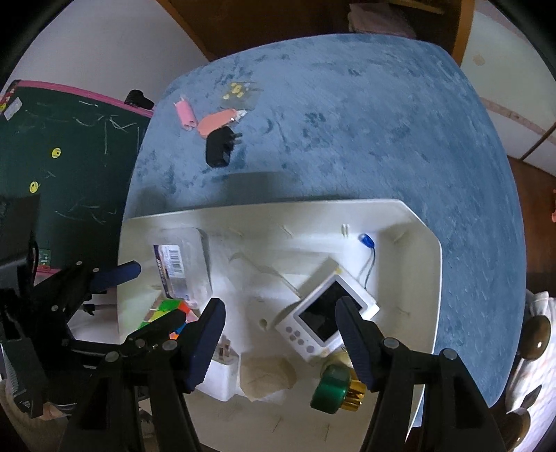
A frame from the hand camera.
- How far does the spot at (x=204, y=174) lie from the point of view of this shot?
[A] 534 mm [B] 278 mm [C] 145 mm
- B
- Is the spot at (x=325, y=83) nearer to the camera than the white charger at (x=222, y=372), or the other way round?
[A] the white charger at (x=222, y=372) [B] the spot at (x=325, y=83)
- A
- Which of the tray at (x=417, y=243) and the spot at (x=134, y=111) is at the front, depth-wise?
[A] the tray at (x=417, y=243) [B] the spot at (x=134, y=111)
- A
